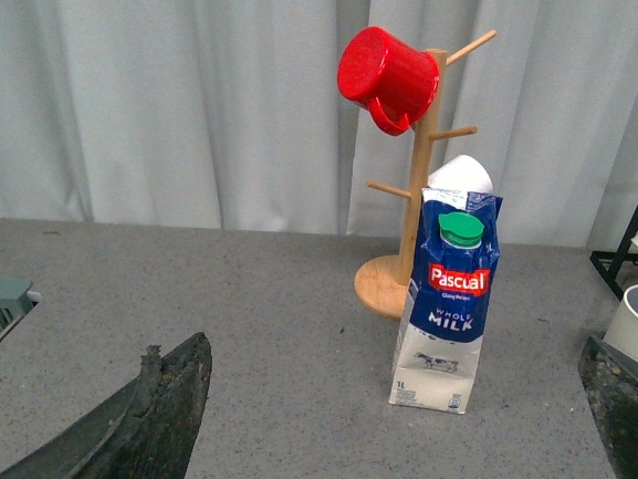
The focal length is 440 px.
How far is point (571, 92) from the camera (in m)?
0.580
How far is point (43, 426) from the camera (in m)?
0.390
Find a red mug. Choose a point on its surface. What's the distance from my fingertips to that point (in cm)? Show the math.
Where the fingertips would meet: pixel (396, 350), depth ≈ 10.2 cm
Red mug: pixel (387, 76), depth ≈ 37.5 cm
Ahead = object depth − fingertip depth = 37.5 − 10.2 = 27.3 cm
Right of the fingertips ≈ 2.1 cm
Down from the fingertips ≈ -18.3 cm
Total distance = √(ahead² + right² + down²) = √(27.3² + 2.1² + (-18.3)²) = 32.9 cm
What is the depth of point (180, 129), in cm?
61.2
